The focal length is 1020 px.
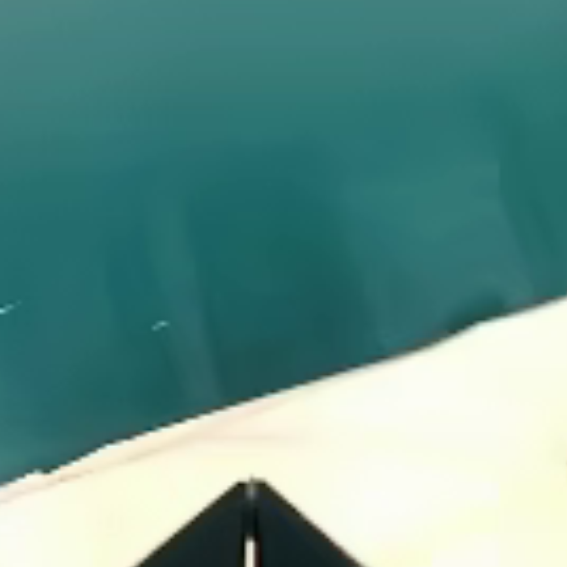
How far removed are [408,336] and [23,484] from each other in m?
0.206

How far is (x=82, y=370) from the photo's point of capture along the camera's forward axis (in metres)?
0.493

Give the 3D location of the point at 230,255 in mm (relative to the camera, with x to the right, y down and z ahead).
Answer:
(-27, -14, 528)

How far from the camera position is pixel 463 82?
0.589 meters

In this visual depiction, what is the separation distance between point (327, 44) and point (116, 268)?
0.181 metres

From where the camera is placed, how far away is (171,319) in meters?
0.510

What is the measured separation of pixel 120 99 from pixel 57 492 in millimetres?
214

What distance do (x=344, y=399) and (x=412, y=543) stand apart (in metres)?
0.076

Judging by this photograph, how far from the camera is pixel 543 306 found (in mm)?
541

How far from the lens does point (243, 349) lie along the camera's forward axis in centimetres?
51.0

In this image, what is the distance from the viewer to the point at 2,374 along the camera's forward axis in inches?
19.12

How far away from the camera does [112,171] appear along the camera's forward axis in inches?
20.99

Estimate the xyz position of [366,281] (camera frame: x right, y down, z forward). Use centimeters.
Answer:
(4.3, -0.1, 53.4)

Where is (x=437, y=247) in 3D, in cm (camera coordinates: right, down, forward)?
(8.2, -1.9, 54.8)

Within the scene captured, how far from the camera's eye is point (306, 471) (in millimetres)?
478

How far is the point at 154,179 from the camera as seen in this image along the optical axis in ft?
1.757

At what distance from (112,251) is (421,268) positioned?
162 millimetres

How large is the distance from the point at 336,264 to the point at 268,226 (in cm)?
4.1
